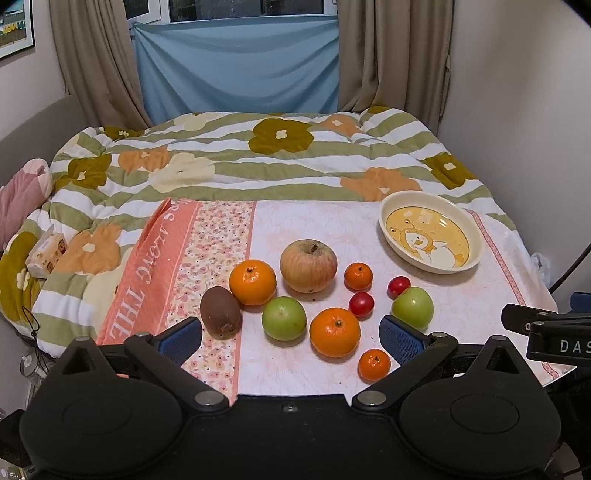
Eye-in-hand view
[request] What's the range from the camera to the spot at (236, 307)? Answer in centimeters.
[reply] 32.5 centimeters
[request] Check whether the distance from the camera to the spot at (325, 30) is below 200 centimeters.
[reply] yes
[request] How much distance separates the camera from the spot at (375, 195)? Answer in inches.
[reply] 31.9 inches
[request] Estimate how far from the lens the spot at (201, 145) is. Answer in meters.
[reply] 1.015 meters
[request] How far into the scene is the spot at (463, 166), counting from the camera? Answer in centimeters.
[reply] 91.2 centimeters
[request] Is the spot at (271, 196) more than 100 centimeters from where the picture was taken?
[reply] no
